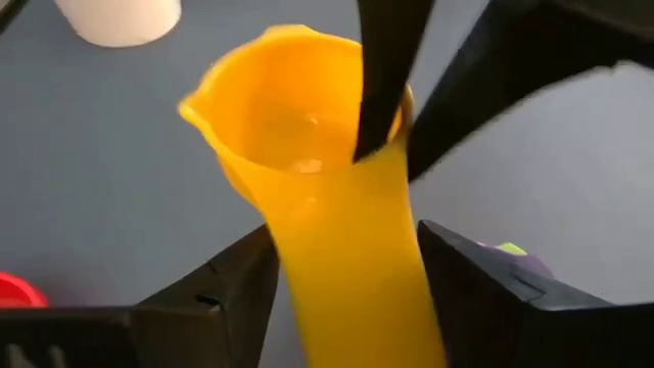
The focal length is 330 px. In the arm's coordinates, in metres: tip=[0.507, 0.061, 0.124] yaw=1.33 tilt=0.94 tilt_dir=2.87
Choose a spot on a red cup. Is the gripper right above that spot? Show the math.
Red cup: pixel (21, 295)
Going straight down, the gripper lands at: (359, 241)
Offset right in the image ≈ -0.176 m
Offset up in the image ≈ 0.003 m
Image right, in the arm's axes = (cos(yaw), sin(yaw)) = (cos(1.33), sin(1.33)) = (0.238, 0.971)
Image up, in the arm's axes = (-sin(yaw), cos(yaw)) = (-0.971, 0.238)
Move = offset right * image right + offset up * image up = -0.176 * (0.238, 0.971) + 0.003 * (-0.971, 0.238) = (-0.045, -0.170) m
New position = tip + move = (0.507, 0.061) + (-0.045, -0.170) = (0.462, -0.109) m
Length of the move = sqrt((-0.045)^2 + (-0.170)^2) = 0.176 m
Lined up (within 0.02 m)? 0.176 >= 0.02, so no
